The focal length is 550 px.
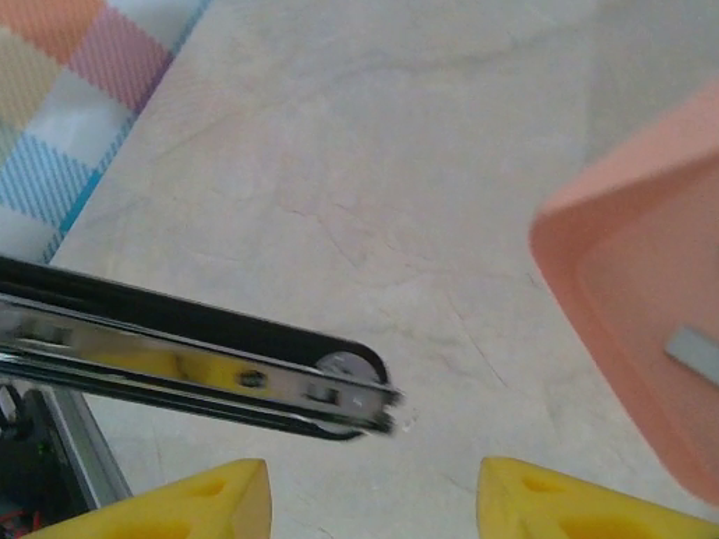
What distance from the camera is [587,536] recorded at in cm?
7.0

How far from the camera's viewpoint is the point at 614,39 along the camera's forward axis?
0.939ft

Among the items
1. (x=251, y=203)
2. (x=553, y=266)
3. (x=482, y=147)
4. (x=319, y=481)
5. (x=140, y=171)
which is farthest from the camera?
(x=140, y=171)

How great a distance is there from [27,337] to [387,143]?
264 millimetres

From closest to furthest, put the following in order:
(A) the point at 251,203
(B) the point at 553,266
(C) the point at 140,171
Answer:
1. (B) the point at 553,266
2. (A) the point at 251,203
3. (C) the point at 140,171

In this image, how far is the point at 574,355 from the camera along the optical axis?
23.6 cm

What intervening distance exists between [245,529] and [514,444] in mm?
186

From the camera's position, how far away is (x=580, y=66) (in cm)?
29.3

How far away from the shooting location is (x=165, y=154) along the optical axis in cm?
55.2

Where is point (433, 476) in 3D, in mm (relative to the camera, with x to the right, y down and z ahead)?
(35, 97, 254)

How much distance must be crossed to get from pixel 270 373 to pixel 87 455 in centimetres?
34.5

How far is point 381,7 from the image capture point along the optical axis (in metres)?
0.42

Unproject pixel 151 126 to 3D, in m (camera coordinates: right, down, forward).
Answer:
(-0.227, -0.156, 0.601)

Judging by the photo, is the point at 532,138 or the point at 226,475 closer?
the point at 226,475

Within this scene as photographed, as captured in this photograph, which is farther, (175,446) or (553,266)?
(175,446)

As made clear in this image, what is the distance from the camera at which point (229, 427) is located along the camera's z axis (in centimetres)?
34.7

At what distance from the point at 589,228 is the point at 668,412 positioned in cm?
8.2

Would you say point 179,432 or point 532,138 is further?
point 179,432

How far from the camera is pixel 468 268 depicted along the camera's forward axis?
0.29m

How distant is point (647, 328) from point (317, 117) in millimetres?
284

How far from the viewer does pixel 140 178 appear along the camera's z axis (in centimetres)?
56.8

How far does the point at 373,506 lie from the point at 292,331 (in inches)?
5.28

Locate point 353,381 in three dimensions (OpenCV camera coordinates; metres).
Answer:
(-0.002, 0.036, 0.176)
